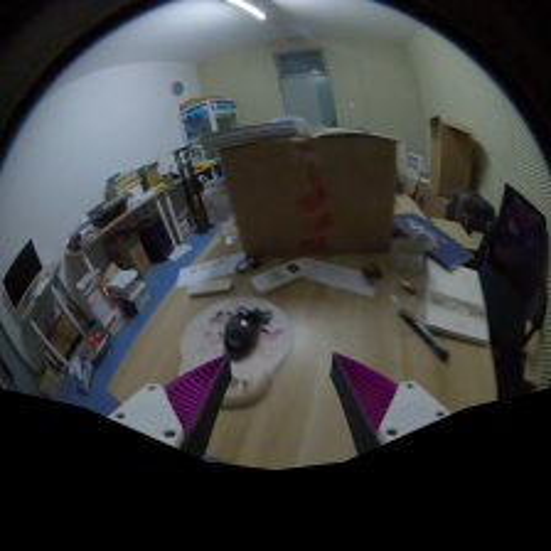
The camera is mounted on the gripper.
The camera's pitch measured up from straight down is 52°.
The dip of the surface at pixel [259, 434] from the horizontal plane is 0°.
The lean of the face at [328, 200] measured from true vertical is 0°.
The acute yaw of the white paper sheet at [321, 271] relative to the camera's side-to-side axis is 37°.
